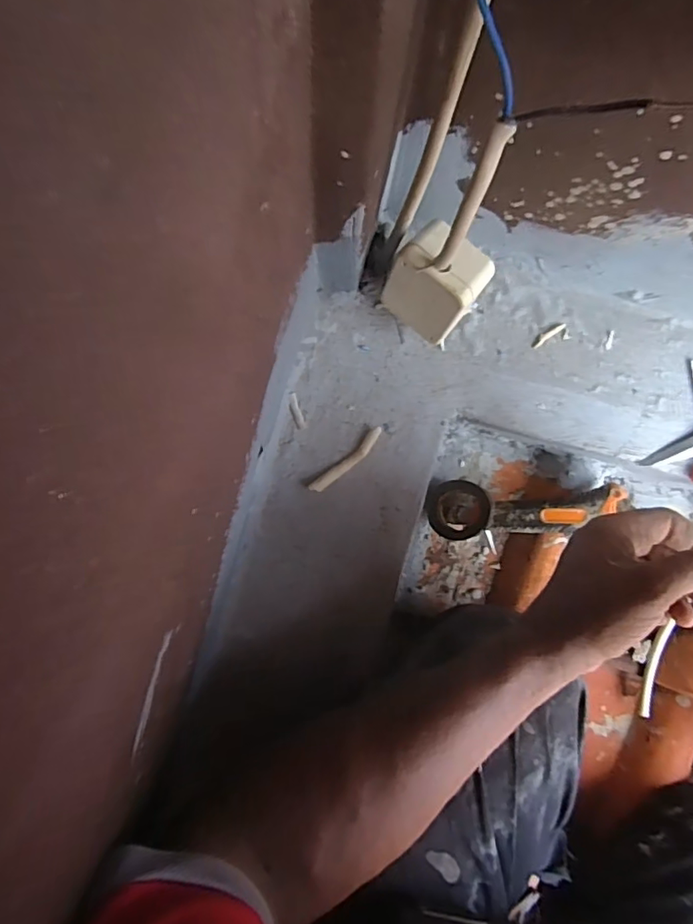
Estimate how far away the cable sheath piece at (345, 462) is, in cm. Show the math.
Edge pixels: (310, 491), (382, 428)
Actual size: about 7.8 cm
Size in pixels = sqrt((382 - 310)^2 + (491 - 428)^2) = 96 px
Focal length: about 530 px
Depth = focal length * actual size / size in pixels = 530 * 7.8 / 96 = 43.1 cm
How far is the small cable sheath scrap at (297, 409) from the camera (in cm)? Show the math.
Edge pixels: (290, 393), (302, 429)
Actual size: about 3.0 cm
Size in pixels = sqrt((302 - 290)^2 + (429 - 393)^2) = 38 px
Depth = focal length * actual size / size in pixels = 530 * 3.0 / 38 = 41.8 cm
